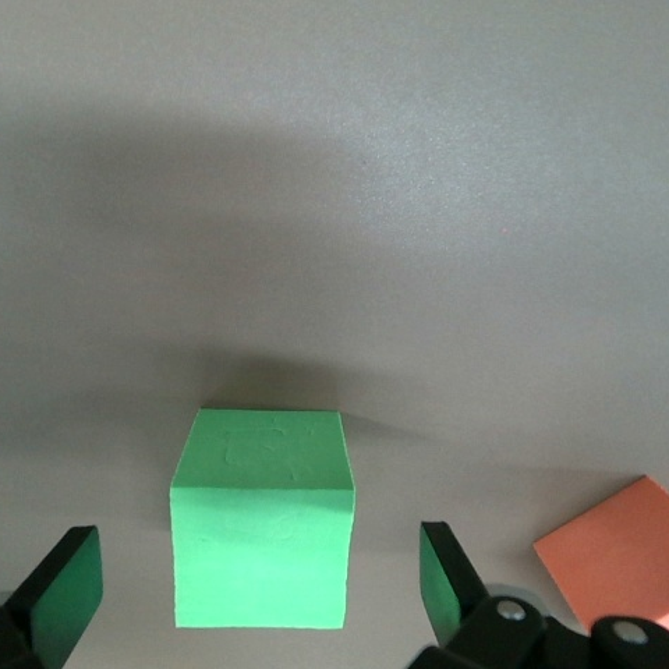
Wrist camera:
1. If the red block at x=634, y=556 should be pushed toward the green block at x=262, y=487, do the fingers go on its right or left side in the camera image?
right
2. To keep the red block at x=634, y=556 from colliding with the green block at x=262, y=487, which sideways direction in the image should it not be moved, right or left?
left
